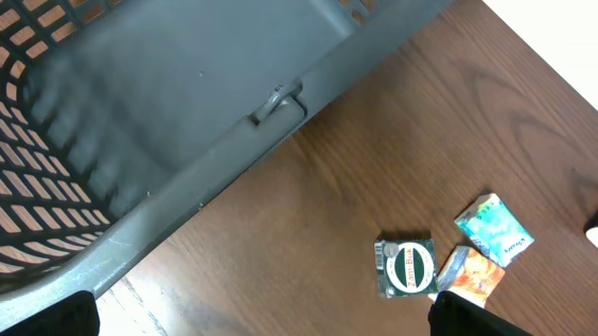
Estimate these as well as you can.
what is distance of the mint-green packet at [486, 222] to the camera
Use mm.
392
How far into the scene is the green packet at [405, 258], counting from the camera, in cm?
38.5
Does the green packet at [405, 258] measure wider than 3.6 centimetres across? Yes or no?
Yes.
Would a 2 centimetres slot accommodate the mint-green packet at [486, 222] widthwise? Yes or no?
No.
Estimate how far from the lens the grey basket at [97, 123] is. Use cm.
39.1
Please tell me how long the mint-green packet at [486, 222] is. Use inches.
2.9
